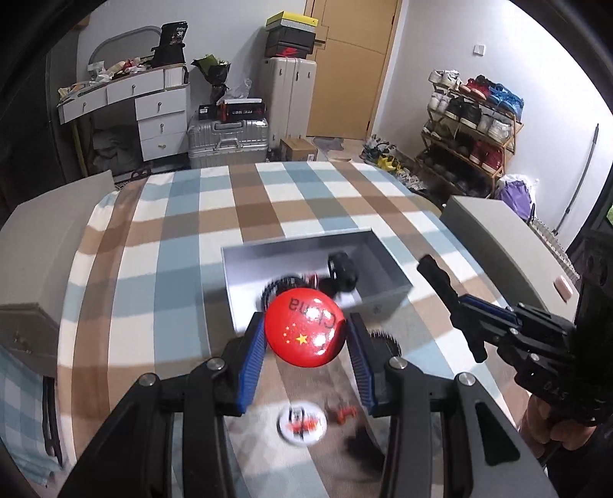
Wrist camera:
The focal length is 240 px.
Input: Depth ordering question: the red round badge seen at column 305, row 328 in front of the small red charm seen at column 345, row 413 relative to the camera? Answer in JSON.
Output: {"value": true}
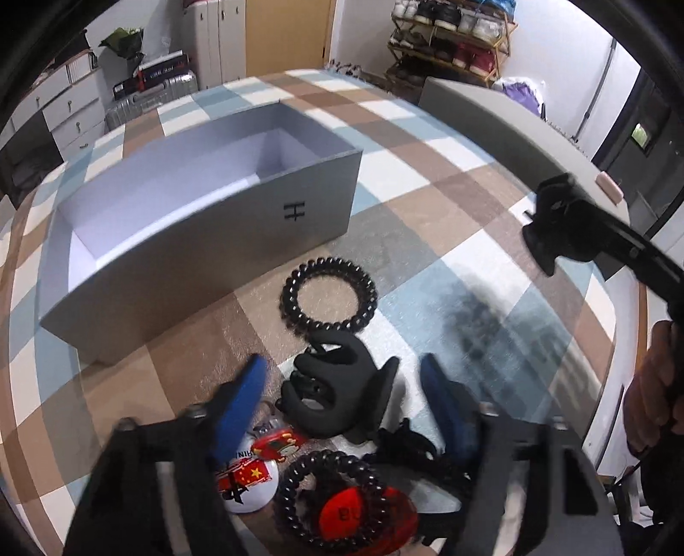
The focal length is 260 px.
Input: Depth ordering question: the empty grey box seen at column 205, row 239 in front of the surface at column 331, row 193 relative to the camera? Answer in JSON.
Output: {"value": true}
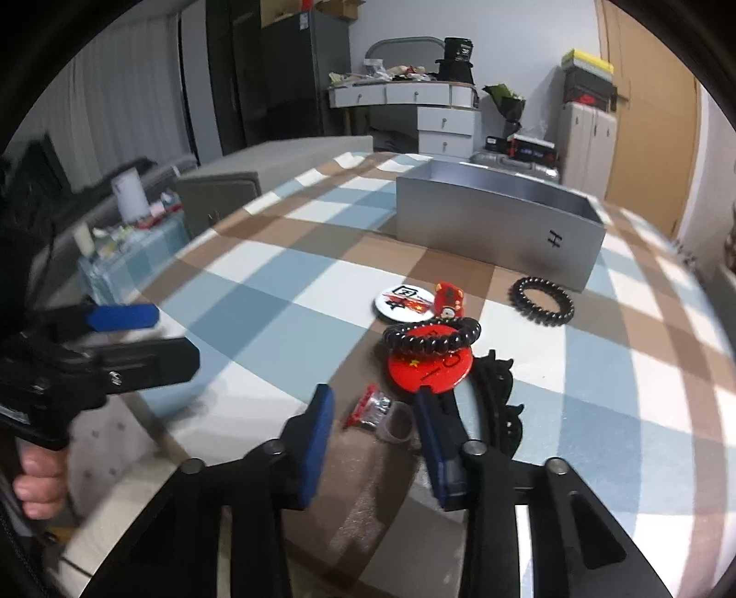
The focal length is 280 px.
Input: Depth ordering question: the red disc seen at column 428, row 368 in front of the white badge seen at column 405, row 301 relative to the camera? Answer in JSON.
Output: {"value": true}
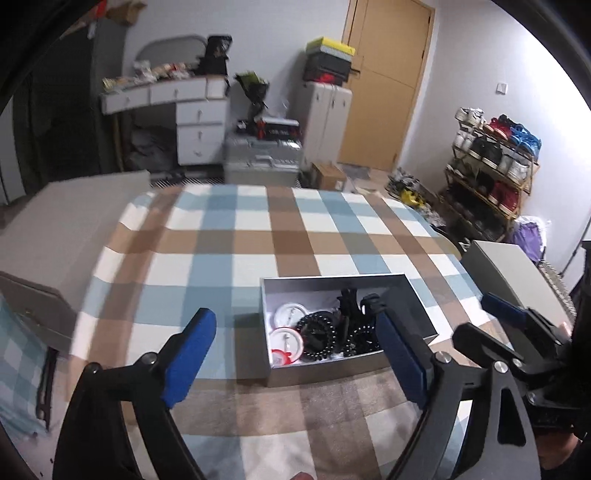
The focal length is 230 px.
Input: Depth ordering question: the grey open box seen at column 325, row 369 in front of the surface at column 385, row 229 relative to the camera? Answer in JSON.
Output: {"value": true}
